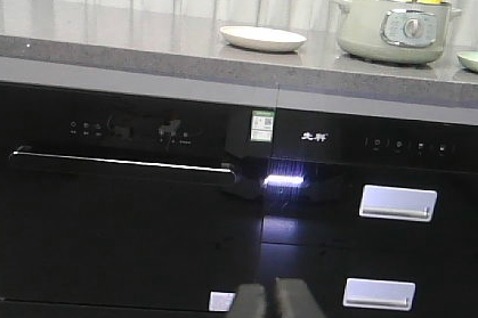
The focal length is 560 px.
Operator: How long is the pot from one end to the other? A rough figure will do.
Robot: Estimated 0.2 m.
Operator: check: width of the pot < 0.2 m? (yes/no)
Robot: Yes
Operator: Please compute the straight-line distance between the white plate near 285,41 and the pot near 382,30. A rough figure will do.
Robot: Best guess: 0.2 m.
